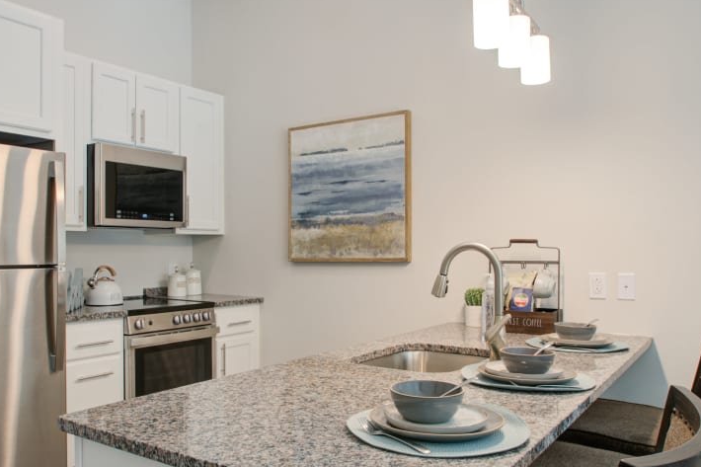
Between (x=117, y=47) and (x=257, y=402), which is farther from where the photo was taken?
(x=117, y=47)

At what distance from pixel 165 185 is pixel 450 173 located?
1644 millimetres

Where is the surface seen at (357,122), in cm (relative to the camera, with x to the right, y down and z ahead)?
(4, -62, 343)

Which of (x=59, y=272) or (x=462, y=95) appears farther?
(x=462, y=95)

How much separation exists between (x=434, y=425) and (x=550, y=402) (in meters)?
0.45

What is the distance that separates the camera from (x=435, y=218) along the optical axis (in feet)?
10.4

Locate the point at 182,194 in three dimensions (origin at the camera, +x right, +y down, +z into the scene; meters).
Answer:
(-1.02, -0.24, 3.61)

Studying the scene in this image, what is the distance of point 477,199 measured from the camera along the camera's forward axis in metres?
3.05

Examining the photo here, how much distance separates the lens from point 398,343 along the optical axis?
2347 mm

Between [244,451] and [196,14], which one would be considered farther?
[196,14]

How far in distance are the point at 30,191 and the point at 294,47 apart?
1.91 metres

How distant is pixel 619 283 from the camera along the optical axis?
2.68m

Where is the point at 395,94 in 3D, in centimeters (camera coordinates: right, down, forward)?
(24, -76, 332)

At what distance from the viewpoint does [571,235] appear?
110 inches

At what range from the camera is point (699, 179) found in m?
2.54

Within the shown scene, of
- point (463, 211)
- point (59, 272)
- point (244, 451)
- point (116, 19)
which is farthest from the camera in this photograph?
point (116, 19)

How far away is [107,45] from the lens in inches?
144

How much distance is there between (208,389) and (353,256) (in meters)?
2.02

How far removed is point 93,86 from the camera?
3198 millimetres

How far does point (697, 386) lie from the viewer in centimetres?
140

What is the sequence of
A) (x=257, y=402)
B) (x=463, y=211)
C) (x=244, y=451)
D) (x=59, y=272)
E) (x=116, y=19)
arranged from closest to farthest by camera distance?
(x=244, y=451) < (x=257, y=402) < (x=59, y=272) < (x=463, y=211) < (x=116, y=19)

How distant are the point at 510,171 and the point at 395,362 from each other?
1.18m

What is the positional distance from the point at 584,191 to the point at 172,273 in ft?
8.55
